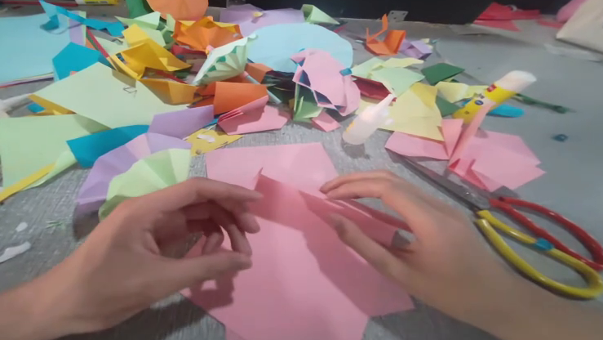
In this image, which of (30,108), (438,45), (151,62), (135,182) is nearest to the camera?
(135,182)

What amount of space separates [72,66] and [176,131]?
0.198m

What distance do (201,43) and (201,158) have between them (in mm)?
255

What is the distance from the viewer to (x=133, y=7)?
0.386 m

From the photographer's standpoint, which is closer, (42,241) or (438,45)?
(42,241)

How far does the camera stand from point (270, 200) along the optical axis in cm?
28.8

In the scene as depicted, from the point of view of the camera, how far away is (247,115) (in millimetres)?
352

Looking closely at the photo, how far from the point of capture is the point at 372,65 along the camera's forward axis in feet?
1.682

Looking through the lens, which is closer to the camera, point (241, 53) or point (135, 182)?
point (135, 182)

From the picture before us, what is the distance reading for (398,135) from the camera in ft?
1.311

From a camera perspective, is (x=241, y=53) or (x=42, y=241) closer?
(x=42, y=241)

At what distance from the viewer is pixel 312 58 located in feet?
1.198

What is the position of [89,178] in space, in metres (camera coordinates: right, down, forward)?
(-0.213, 0.015, 0.237)

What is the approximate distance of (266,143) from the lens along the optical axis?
1.092 feet

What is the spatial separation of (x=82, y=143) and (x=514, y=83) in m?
0.521

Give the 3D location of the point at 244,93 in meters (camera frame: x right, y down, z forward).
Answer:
(-0.073, -0.130, 0.321)

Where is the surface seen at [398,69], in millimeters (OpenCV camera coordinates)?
(187, -262, 523)

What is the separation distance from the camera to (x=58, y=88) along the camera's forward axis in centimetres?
24.7

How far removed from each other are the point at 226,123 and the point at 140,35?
0.879 ft

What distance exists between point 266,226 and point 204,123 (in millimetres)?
177

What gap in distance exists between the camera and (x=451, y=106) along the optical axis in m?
0.478

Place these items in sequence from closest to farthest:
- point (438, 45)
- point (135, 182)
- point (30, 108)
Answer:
point (135, 182) → point (30, 108) → point (438, 45)

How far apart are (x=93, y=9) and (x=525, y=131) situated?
919 mm
